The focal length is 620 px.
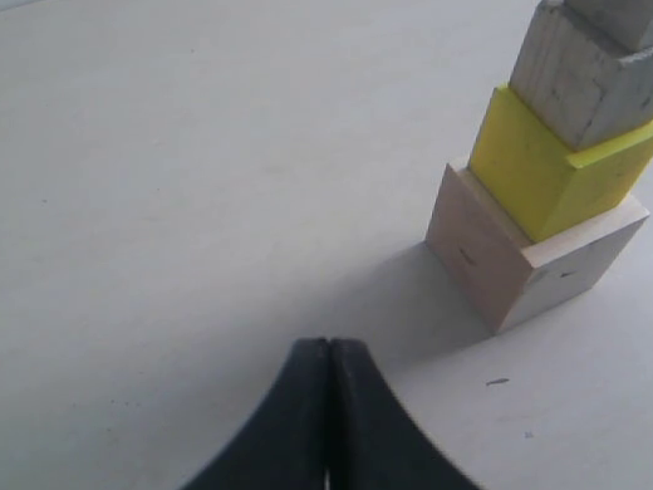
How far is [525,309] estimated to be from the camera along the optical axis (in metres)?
0.37

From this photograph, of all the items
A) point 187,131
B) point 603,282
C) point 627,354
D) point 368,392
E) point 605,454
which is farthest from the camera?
point 187,131

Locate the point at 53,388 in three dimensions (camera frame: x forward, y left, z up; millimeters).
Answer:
(355, 154, -81)

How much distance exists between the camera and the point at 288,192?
0.44 m

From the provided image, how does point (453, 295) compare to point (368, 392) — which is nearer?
point (368, 392)

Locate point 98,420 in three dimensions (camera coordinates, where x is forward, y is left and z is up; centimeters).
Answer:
(34.6, 12.5, -9.6)

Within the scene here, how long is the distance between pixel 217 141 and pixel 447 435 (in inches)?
10.32

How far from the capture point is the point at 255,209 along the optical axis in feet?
1.41

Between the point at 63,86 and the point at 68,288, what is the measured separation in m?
0.19

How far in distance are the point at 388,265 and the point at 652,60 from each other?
0.670 feet

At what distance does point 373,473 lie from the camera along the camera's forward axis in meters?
0.07

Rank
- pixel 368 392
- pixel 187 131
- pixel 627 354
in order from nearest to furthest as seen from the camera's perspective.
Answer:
pixel 368 392 < pixel 627 354 < pixel 187 131

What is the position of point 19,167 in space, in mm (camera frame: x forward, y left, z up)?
(442, 218, 55)

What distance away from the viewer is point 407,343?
37.7cm

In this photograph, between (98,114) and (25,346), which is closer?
(25,346)

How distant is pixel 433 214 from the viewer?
15.43 inches

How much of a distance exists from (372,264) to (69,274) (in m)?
0.19

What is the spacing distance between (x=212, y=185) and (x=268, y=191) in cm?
4.0

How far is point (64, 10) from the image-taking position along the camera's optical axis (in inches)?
21.29

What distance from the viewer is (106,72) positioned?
50.0 cm

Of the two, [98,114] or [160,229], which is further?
[98,114]

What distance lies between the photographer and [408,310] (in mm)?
389

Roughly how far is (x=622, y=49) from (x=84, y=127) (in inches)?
14.71
